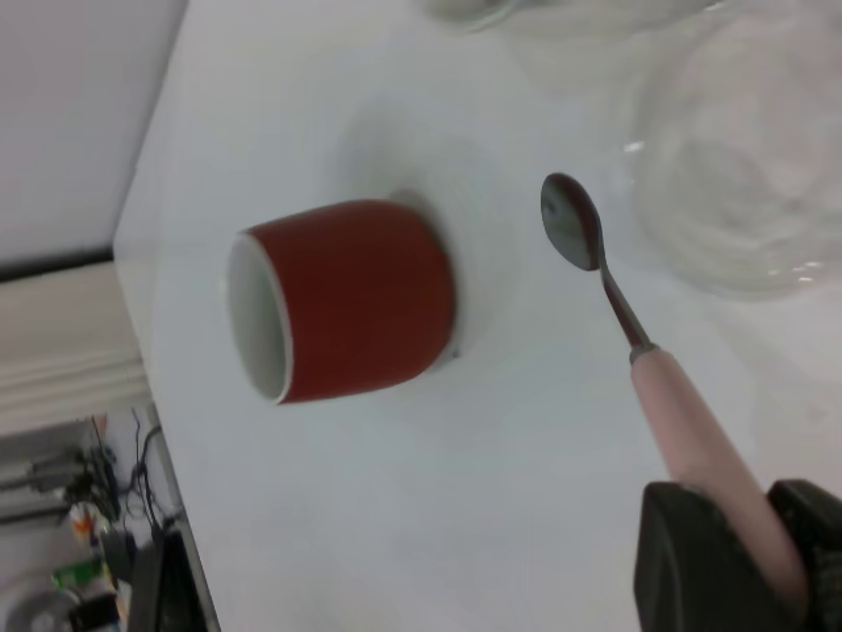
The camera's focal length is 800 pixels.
Is it true that the spoon seen at <700, 457> is closer to the camera than the red cup seen at <344, 295>? -> yes
For the spoon seen at <700, 457> to come early in a sideways sweep across the picture, which side should the sweep start on, left or right? -> right
Which fits the blank to make this true, farther from or closer to: 'the red cup seen at <344, 295> is ___ the camera than the spoon seen at <700, 457>'? -> farther from
From the camera's view, to catch the spoon seen at <700, 457> before it topples sideways into the red cup seen at <344, 295>, put the support on its left or right side? -> left
